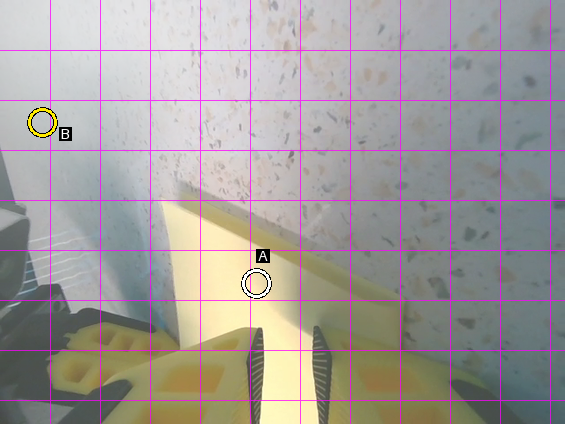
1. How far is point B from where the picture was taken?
Approximately 271mm.
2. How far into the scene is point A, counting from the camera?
Estimated at 109mm.
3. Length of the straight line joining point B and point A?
Around 262mm.
